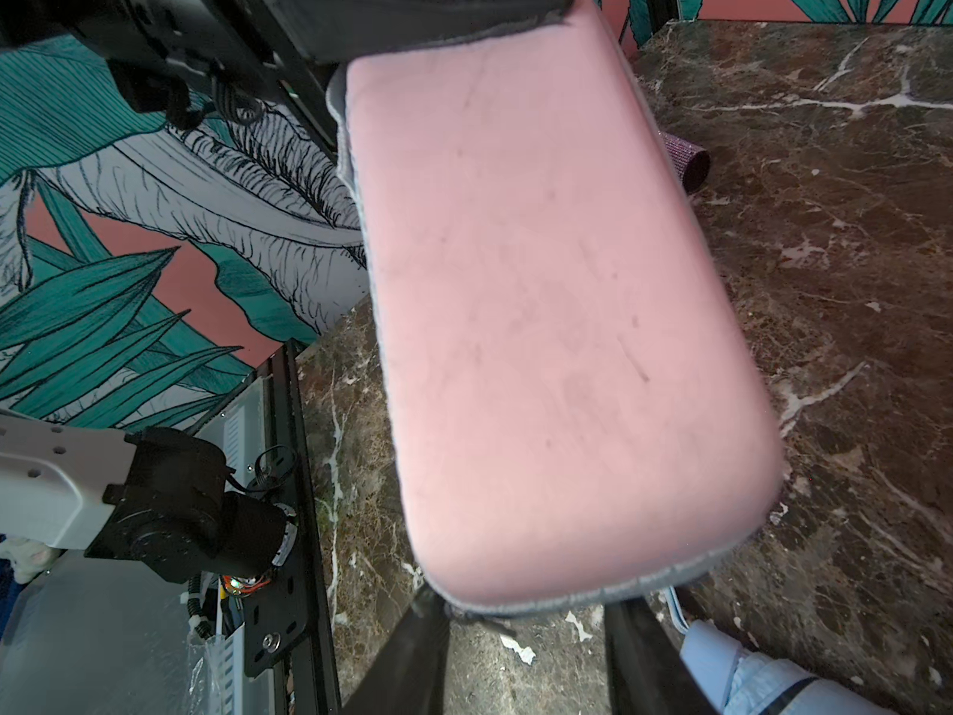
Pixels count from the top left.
Operator: To bring the glittery purple microphone located at 686,160 horizontally closer to the closed pink sleeve located at 543,320, is moving it rightward in the image the wrong way?
A: no
B: yes
Robot: B
Operator: When handing tools across in bottom-to-top image order, which of the glittery purple microphone located at 686,160 or the closed pink sleeve located at 543,320 passes over first?
A: the glittery purple microphone
B: the closed pink sleeve
Robot: B
Operator: In this photo, which edge of the glittery purple microphone located at 686,160 faces toward the closed pink sleeve located at 543,320: left or right?
A: right
B: left
Robot: B
